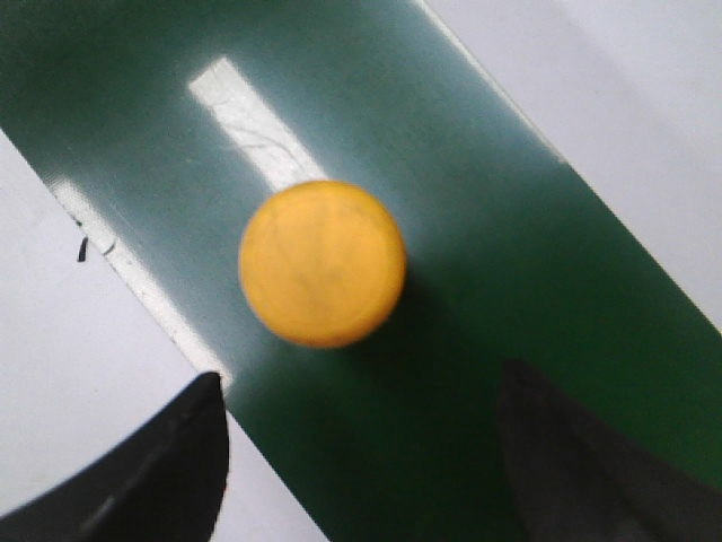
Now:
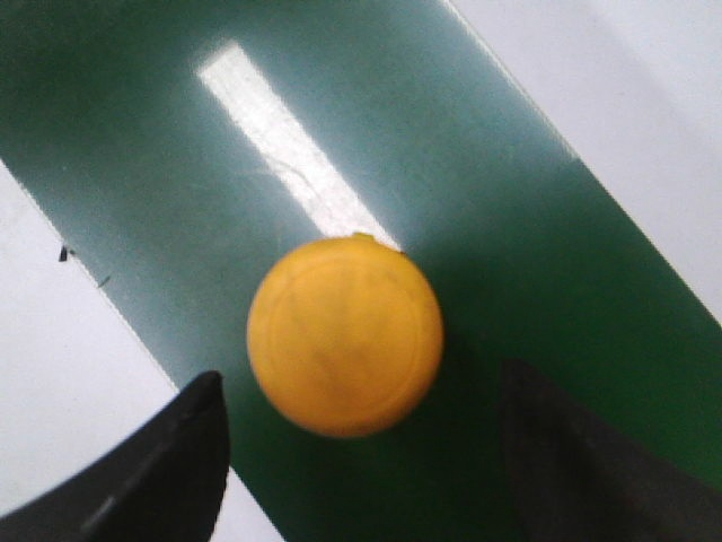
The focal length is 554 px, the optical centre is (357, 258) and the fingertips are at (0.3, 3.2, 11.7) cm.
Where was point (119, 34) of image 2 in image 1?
[115, 27]
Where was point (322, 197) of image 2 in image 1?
[304, 167]
